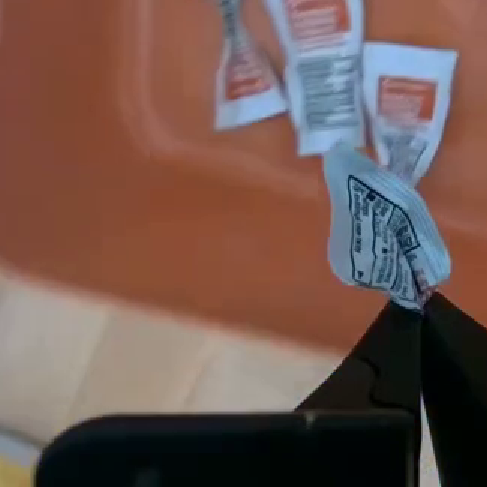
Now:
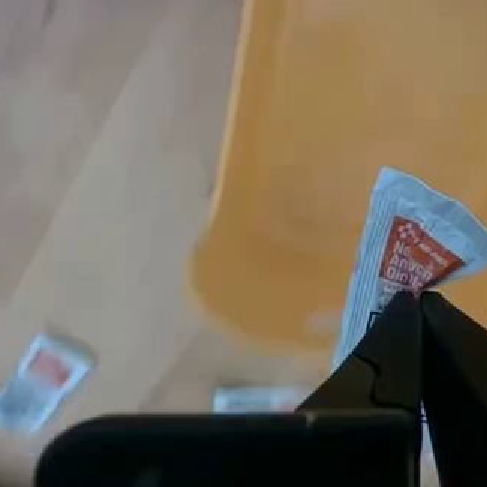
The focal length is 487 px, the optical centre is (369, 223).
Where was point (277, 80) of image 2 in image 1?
out of view
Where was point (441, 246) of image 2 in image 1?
moved
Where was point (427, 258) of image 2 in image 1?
moved
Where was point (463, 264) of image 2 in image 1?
moved
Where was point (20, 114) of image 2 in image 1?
hidden
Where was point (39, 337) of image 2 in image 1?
out of view
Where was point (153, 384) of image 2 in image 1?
out of view
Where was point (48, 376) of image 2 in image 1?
out of view
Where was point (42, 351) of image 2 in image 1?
out of view
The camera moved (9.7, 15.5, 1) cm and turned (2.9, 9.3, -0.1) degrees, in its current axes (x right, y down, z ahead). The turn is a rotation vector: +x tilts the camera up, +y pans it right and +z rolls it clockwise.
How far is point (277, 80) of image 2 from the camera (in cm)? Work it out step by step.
In image 1: out of view, so can't triangulate
Depth ≈ 21.9 cm
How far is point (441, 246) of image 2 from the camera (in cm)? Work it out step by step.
In image 1: it moved, so can't triangulate
Depth ≈ 11.7 cm
